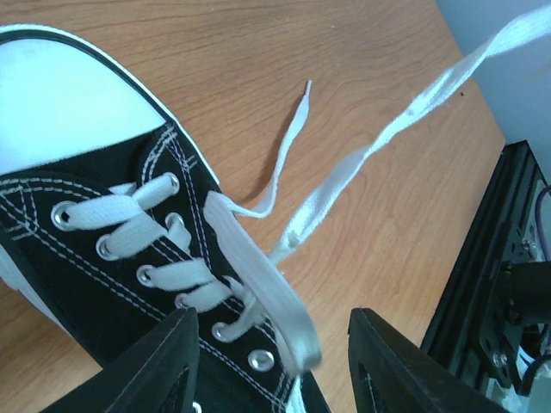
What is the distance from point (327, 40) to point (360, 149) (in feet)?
0.331

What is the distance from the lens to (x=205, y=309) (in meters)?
0.119

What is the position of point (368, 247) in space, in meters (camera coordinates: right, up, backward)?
(0.074, -0.030, -0.258)

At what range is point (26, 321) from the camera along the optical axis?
127 mm

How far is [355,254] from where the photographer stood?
24.7cm

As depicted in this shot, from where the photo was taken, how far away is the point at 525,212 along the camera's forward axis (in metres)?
0.479

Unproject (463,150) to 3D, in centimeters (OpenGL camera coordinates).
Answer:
(23.1, 7.0, -40.4)

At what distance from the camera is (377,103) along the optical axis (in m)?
0.313

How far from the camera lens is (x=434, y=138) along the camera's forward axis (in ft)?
1.200

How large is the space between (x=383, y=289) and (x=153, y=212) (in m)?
0.193

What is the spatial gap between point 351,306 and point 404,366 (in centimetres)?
17.7

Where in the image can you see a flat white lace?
[268, 293]

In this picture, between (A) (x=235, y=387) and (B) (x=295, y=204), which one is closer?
(A) (x=235, y=387)

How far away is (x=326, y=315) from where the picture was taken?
0.217 meters

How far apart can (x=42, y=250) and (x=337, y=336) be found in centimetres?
17.5

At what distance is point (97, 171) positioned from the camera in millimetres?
118

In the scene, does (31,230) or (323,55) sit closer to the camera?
(31,230)

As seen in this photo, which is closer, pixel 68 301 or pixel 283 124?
pixel 68 301
